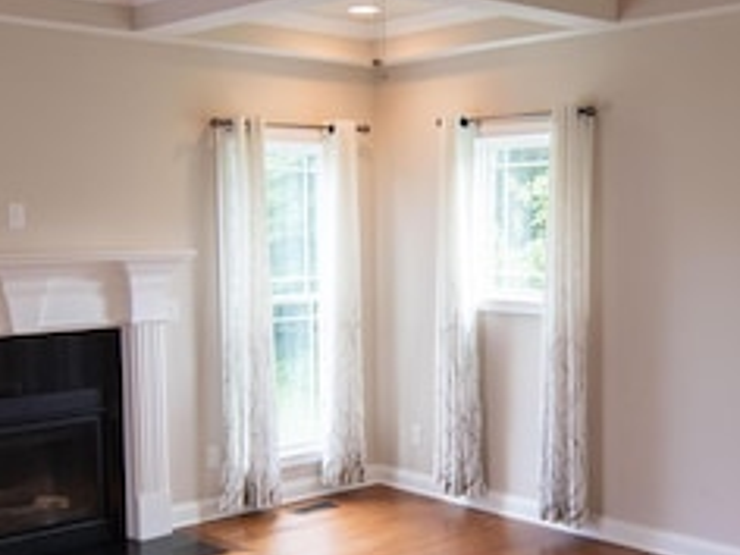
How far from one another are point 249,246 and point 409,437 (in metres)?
1.56

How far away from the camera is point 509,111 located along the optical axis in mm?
5965

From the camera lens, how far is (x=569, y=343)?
18.2ft

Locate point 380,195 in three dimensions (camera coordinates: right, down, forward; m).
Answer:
(0.08, -0.48, 6.73)

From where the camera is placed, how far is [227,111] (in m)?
6.08

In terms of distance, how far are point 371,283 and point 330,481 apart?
120 centimetres

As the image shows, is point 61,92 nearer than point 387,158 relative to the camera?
Yes

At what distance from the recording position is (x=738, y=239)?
4.96 meters

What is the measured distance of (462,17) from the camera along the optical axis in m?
5.95

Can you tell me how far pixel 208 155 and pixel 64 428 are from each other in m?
1.59

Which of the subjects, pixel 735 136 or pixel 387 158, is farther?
pixel 387 158

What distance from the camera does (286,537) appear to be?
18.7 feet

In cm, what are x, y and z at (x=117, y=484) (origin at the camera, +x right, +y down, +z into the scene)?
(-128, 106, 576)

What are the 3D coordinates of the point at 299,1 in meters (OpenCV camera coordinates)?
(-0.29, -1.15, 4.77)

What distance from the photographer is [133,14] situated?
5.57 m

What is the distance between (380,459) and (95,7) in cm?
308

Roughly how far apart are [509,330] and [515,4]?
196cm

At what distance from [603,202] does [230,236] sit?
1.97 meters

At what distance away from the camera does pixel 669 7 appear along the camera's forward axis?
16.5 ft

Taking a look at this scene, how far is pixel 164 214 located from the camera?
5882mm
